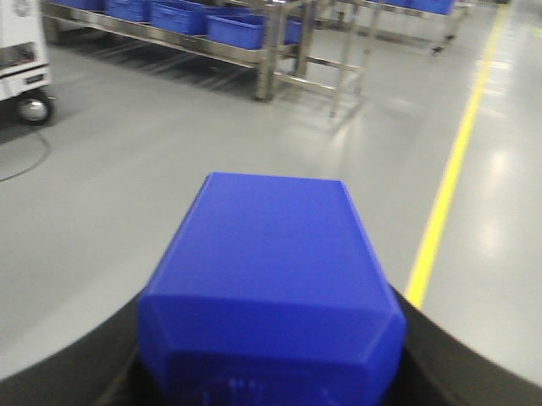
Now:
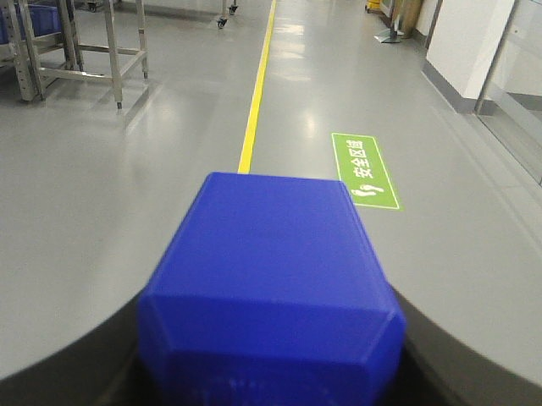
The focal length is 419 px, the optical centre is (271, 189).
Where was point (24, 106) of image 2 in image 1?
[257, 102]
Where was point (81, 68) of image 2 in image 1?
[304, 78]
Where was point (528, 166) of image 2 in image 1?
out of view
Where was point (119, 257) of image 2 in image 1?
hidden
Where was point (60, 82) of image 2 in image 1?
[287, 87]
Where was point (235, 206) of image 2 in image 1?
moved
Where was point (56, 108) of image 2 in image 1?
[279, 108]
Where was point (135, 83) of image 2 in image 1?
[348, 97]
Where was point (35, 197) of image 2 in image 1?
hidden
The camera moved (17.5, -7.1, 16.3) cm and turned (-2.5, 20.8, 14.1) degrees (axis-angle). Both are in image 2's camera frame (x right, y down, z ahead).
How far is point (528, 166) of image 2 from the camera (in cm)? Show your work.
Match in image 1: out of view, so can't triangulate
Estimated depth ≈ 241.6 cm
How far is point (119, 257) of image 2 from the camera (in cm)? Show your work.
Match in image 1: hidden, so can't triangulate
Estimated depth ≈ 151.7 cm
